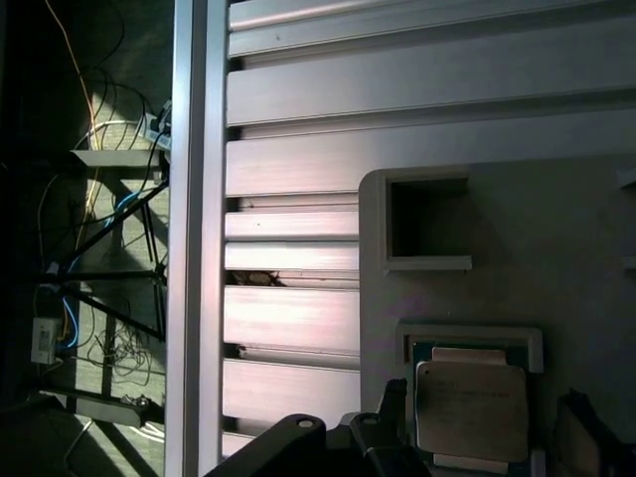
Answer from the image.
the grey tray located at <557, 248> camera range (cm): 18.0
